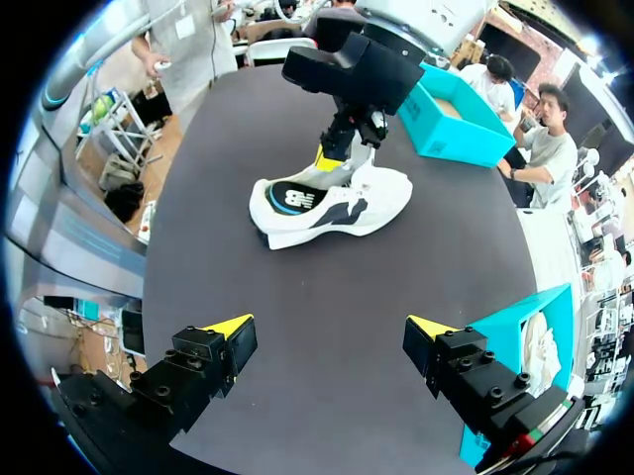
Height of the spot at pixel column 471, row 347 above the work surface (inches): 10.6
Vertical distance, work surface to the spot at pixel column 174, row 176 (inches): 0.0
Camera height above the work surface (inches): 13.4
